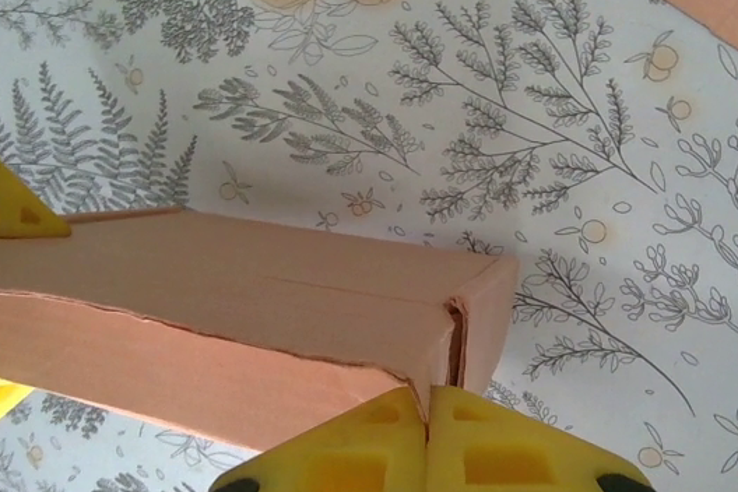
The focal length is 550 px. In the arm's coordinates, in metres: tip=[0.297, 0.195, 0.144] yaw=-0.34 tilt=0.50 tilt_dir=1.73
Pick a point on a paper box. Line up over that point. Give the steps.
Paper box: pixel (229, 330)
Going straight down, the gripper lands at: (499, 302)
Error right in the image ≈ -0.039 m
Error up in the image ≈ 0.013 m (as if seen from straight overhead; perspective puts the point's pixel below the landing spot)
Image right, in the arm's axes = (cos(yaw), sin(yaw)) = (cos(-0.34), sin(-0.34)) = (0.943, -0.333)
Image up, in the arm's axes = (-sin(yaw), cos(yaw)) = (0.333, 0.943)
Move = error right · image right + error up · image up = -0.039 · (0.943, -0.333) + 0.013 · (0.333, 0.943) = (-0.032, 0.025) m
Target = tip + move = (0.297, 0.195) + (-0.032, 0.025) = (0.265, 0.220) m
Length of the move = √((-0.032)² + 0.025²) = 0.041 m
Lined up before moving (within 0.02 m)? 0.041 ≥ 0.02, so no
